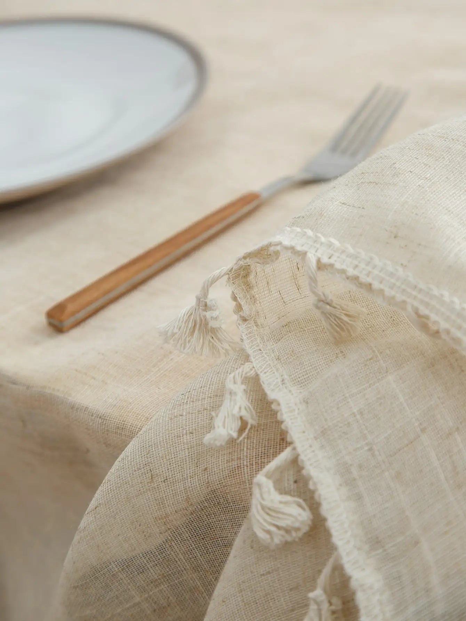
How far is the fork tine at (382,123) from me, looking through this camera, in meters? 0.474 m from the camera.
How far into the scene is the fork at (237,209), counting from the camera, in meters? About 0.414 m from the camera.
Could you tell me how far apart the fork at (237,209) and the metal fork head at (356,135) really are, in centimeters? Straight line: 8.3 cm.
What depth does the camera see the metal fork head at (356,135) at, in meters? 0.466 m.
